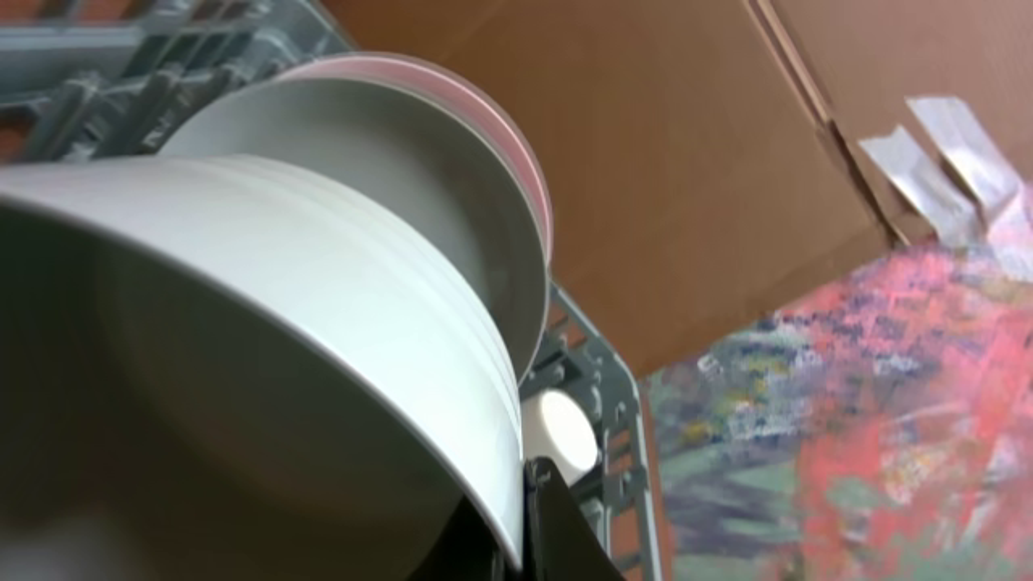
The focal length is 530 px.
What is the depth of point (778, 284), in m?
0.800
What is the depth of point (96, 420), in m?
0.114
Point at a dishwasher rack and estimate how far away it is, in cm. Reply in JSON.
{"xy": [108, 79], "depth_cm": 31.7}
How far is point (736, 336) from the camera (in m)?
0.855
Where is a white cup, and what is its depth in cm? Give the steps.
Pixel: (557, 426)
Edge pixels: (531, 399), (582, 476)
Apparent size = √((582 − 531)² + (476 − 399)²) = 92 px
Actual size ≈ 5.7 cm
Distance from the camera = focal length × actual size ÷ apparent size = 530 × 5.7 ÷ 92 = 32.8 cm
